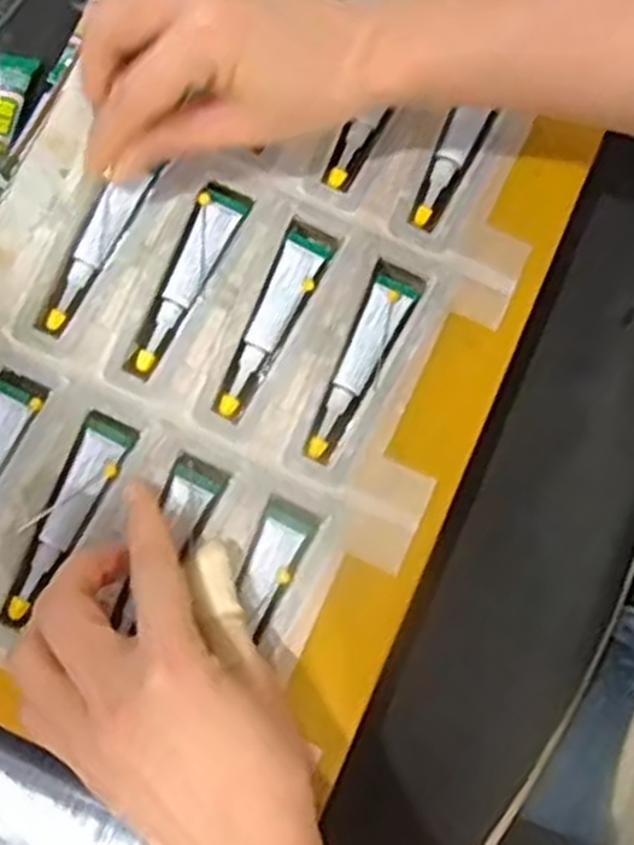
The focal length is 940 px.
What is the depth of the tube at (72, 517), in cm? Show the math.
Edge pixels: (116, 420), (8, 625)
Real span: about 9.3 cm
Span in pixels = sqrt((116 - 8)^2 + (625 - 420)^2) = 232 px
Depth = focal length * real span / span in pixels = 940 * 9.3 / 232 = 37.7 cm
